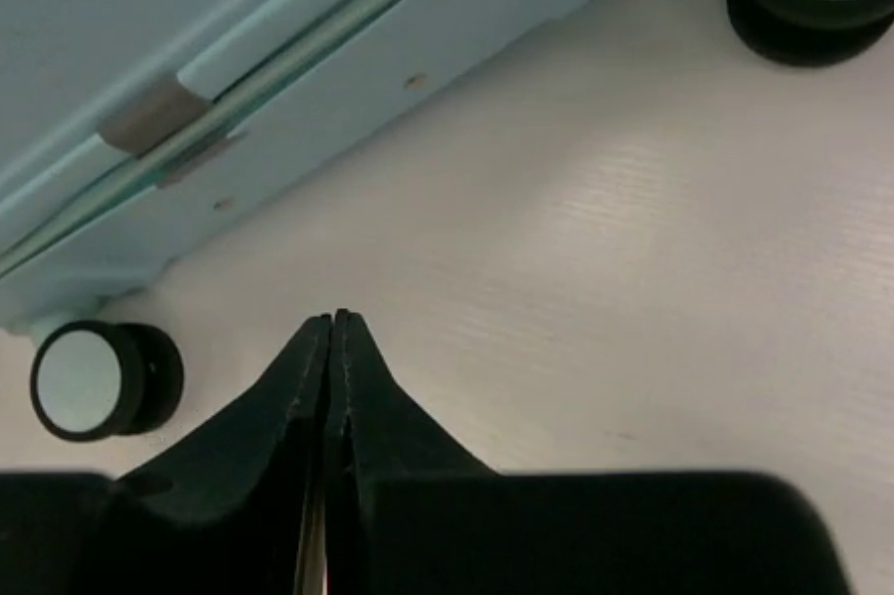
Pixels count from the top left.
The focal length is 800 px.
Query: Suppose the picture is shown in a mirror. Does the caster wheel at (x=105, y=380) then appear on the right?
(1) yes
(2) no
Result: 1
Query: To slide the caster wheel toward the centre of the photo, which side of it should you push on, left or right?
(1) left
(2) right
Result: 1
